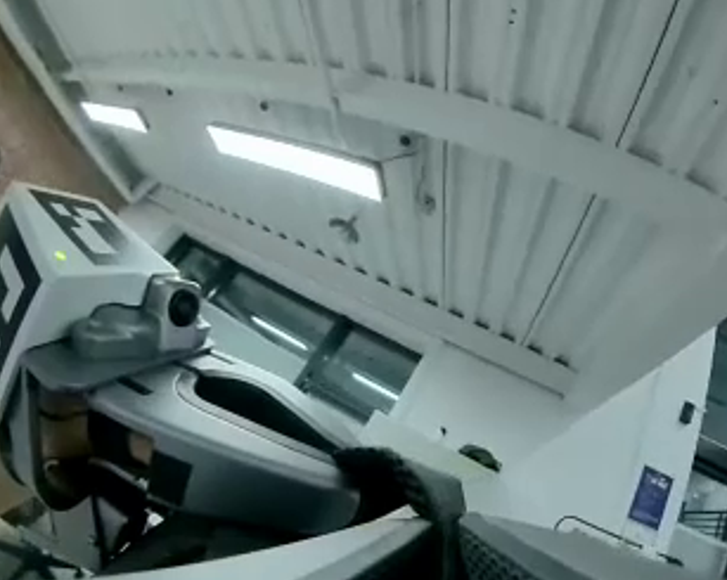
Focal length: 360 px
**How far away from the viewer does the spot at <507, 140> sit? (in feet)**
Somewhere near 4.2ft.

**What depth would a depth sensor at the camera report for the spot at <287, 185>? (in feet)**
The spot at <287, 185> sits about 9.4ft away.

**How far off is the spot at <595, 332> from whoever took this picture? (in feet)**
Depth: 6.6ft.

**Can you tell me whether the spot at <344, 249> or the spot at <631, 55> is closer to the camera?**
The spot at <631, 55>.

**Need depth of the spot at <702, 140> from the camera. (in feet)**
About 2.8ft from the camera.

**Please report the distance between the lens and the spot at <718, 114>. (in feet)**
It's roughly 2.5ft from the lens.

